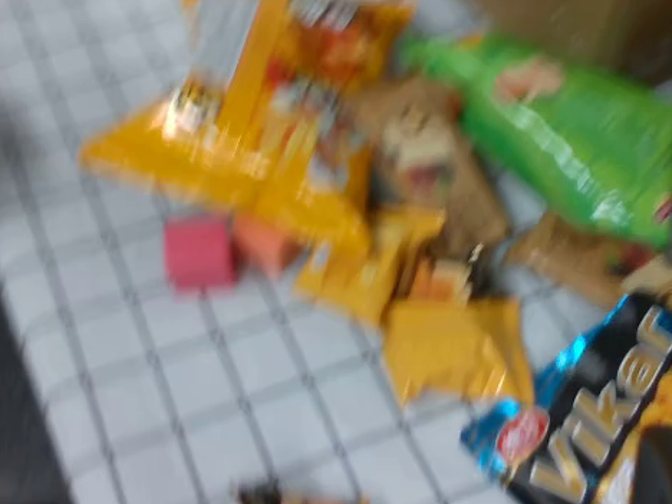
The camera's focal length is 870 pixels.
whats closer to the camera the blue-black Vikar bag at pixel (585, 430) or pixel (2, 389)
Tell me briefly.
The blue-black Vikar bag at pixel (585, 430) is closer to the camera.
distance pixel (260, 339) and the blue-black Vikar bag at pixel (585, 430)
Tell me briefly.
19.5 centimetres
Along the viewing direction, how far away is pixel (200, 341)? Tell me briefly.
About 53.2 centimetres.
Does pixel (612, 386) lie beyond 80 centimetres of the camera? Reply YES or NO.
NO.
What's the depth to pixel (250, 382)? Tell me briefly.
About 51.7 centimetres from the camera.
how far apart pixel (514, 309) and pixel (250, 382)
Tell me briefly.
approx 16.6 centimetres
